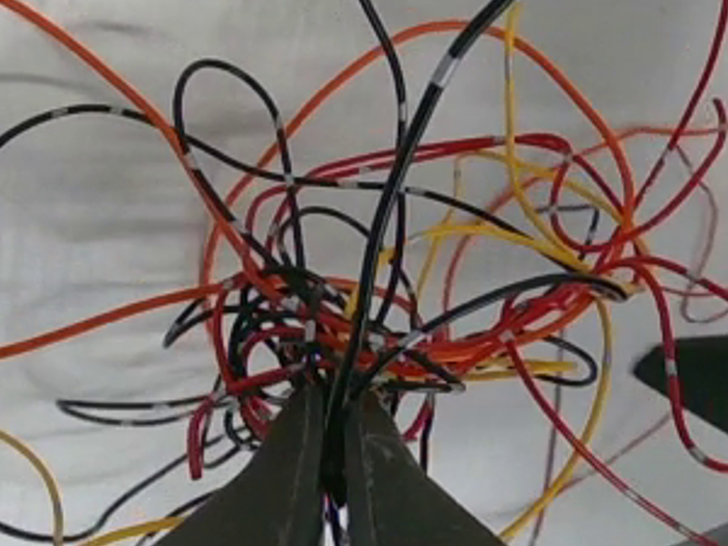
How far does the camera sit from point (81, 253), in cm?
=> Approx. 20.0 centimetres
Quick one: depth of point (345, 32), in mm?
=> Approx. 219 millimetres
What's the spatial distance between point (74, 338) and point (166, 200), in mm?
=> Approx. 37 millimetres
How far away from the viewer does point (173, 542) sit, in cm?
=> Approx. 8.5 centimetres
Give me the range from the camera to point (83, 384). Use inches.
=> Approx. 8.4 inches
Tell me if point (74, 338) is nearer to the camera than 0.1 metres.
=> Nope
